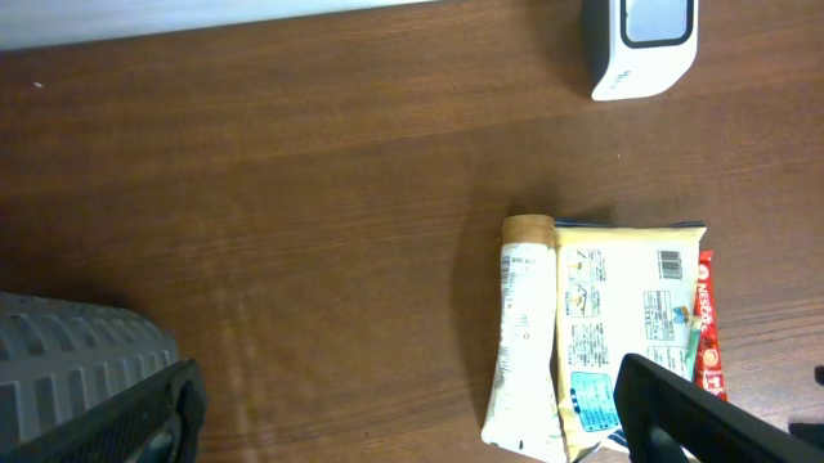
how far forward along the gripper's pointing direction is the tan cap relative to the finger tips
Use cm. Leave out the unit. 26.4
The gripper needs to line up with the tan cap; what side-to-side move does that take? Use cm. 10.1 to the right
